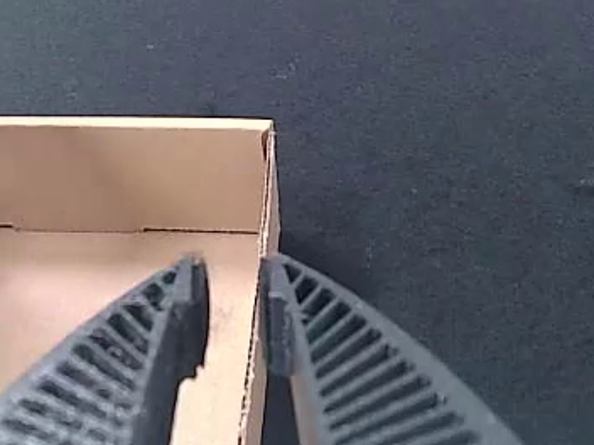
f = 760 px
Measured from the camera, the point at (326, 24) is 0.363 metres away.
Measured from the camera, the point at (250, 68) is 0.343 metres away.
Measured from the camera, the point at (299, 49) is 0.351 metres away.
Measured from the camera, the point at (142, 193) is 0.270 metres away.
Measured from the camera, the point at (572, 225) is 0.277 metres away.
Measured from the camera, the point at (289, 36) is 0.358 metres away.
